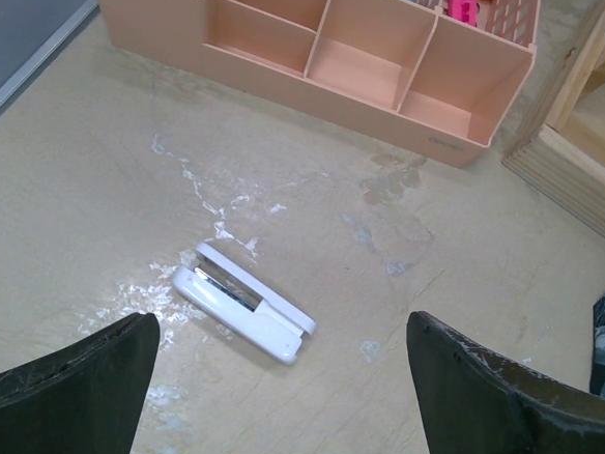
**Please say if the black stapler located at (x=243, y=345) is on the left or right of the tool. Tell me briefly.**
I can't find the black stapler in this picture.

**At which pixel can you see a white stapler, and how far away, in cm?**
(x=247, y=306), 31.2 centimetres

